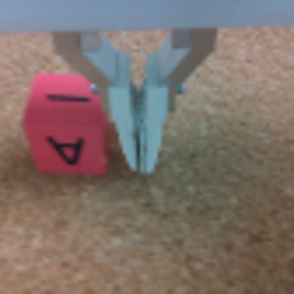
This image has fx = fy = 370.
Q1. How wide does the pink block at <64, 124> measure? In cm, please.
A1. Just about 3.3 centimeters.

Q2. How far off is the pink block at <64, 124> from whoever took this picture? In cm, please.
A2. Depth: 16.2 centimeters.

